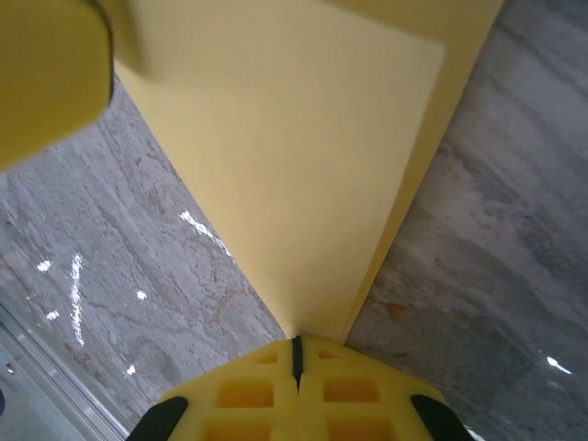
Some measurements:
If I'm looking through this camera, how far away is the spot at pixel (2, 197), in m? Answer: 0.171 m or so.
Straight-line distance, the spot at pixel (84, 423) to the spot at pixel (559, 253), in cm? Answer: Looks like 30.0 cm.
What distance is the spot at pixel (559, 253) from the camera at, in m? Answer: 0.055 m or so.
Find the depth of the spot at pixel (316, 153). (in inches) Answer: That's 2.7 in.
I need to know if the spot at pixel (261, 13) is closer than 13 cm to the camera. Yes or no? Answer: yes
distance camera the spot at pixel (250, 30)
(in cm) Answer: Depth: 6.3 cm.
